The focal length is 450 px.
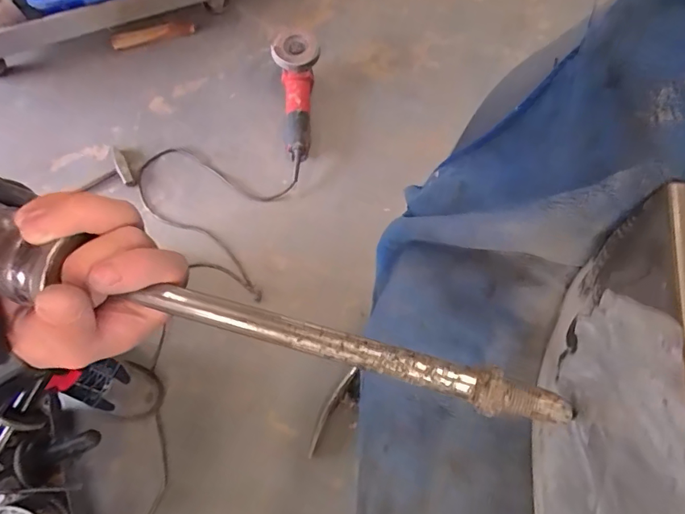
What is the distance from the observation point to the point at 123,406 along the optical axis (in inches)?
33.22

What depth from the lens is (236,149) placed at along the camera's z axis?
1063mm

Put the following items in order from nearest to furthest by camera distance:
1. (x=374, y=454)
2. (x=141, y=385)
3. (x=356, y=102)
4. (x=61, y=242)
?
(x=61, y=242), (x=374, y=454), (x=141, y=385), (x=356, y=102)

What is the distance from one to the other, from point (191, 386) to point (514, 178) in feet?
2.641

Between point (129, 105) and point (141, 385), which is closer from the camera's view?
point (141, 385)

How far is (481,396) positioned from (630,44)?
0.165 metres

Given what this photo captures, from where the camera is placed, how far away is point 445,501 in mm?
253

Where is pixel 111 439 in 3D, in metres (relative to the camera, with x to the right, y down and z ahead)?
(-0.460, 0.363, 0.900)

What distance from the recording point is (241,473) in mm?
871

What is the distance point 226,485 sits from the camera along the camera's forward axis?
0.861 m

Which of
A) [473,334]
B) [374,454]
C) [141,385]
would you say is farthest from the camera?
[141,385]

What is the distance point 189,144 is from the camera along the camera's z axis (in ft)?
3.567

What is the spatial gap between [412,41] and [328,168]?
1.448 feet

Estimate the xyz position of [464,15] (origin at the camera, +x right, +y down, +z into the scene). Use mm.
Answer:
(294, -583, 1094)

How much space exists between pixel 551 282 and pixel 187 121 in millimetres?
1055

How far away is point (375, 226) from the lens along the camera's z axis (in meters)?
0.990

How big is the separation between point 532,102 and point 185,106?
101.9 cm

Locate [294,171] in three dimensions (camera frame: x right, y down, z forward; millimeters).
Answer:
(-111, -195, 1041)

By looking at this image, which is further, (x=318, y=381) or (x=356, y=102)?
(x=356, y=102)

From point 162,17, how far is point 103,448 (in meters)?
1.028

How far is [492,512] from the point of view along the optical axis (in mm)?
245

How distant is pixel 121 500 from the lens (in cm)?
86.2

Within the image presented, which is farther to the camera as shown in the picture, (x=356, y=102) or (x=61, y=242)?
(x=356, y=102)
